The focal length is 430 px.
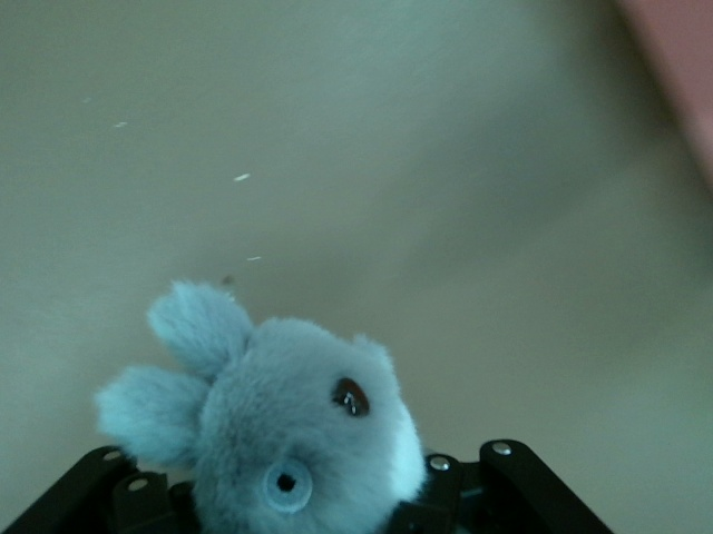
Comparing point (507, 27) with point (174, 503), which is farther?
point (507, 27)

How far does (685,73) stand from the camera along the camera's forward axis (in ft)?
0.94

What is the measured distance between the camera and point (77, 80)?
277mm

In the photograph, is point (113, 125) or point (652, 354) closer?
point (113, 125)

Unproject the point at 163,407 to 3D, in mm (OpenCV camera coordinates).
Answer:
(-46, 32, 100)

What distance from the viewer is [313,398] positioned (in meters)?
0.10

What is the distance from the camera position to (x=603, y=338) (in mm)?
353

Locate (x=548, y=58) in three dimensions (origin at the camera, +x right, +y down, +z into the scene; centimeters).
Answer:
(13.2, -14.7, 29.7)

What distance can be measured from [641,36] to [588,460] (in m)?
0.34

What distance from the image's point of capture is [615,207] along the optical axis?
0.33 meters

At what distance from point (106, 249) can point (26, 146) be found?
0.270ft

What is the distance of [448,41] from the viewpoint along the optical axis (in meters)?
0.29

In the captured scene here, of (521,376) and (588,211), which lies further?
(521,376)

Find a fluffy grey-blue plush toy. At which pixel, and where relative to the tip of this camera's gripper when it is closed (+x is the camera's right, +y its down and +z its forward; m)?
(289, 434), offset (-0.004, -0.024, -0.072)

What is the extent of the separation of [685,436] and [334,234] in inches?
14.33

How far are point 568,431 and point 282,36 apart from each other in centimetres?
38.6

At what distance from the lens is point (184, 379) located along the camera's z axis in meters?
0.10

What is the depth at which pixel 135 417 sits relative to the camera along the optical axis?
0.10 m
